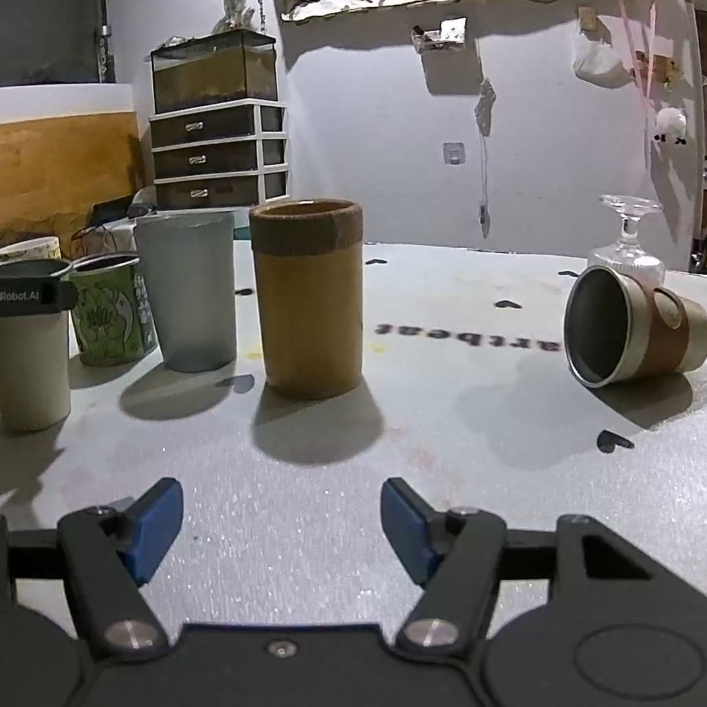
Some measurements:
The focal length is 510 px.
Q1. Suppose a half-photo thumbnail must exclude the beige cup at [661, 341]. Which half, left or right, should it show?
A1. left

Q2. To bring the beige cup at [661, 341] horizontally closer to the brown tumbler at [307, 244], is moving it leftward in the image the wrong way?
A2. no

Q3. Suppose I rotate this shot 90° clockwise to make it portrait. Will the brown tumbler sit higher or lower in the frame than the small cup at [112, 316]?
A3. lower

